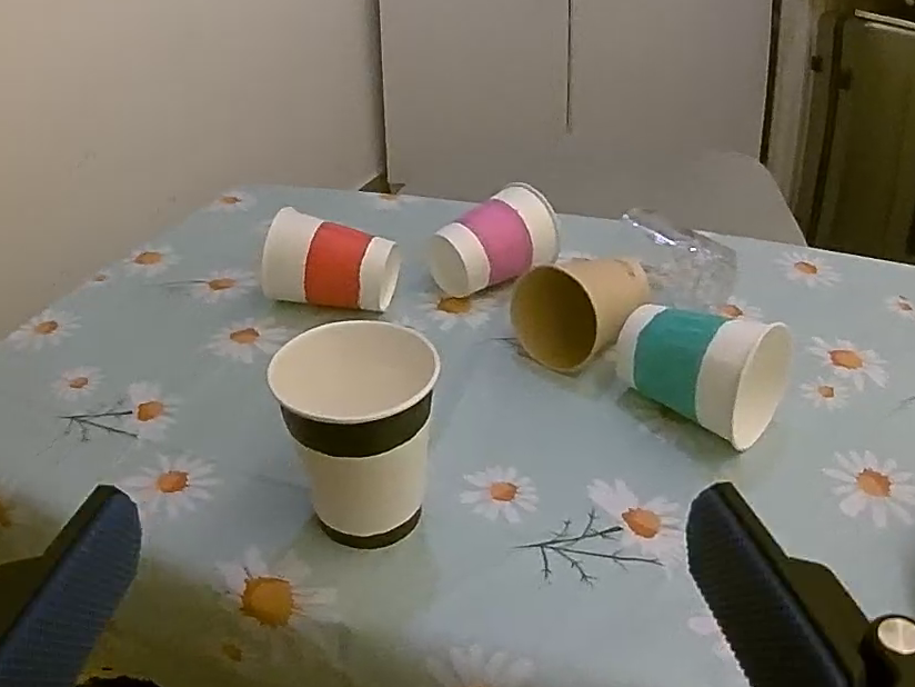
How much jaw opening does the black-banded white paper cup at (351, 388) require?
Roughly 6 centimeters.
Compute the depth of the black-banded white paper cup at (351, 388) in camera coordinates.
Roughly 28 centimeters.
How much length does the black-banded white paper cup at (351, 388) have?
Approximately 10 centimeters.
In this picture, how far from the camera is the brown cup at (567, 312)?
Roughly 43 centimeters from the viewpoint.
